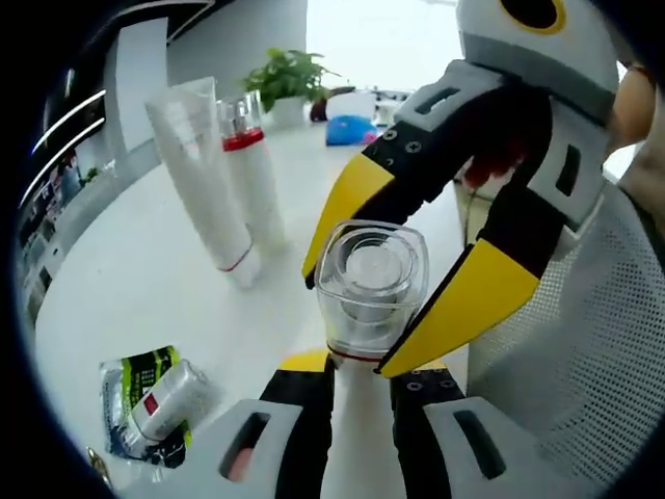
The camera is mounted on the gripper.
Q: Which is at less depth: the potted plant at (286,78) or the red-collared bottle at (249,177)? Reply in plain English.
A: The red-collared bottle is in front.
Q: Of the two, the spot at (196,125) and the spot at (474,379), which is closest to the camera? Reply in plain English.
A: The nearer one is the spot at (196,125).
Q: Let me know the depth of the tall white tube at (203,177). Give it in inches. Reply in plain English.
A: It's 4.6 inches away.
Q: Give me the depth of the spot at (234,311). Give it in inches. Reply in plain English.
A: It's roughly 6.9 inches from the lens.
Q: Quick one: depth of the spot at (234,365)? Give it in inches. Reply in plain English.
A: Close to 5.5 inches.
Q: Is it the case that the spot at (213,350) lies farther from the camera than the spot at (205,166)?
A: yep
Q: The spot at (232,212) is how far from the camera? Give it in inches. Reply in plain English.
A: Around 6.0 inches.
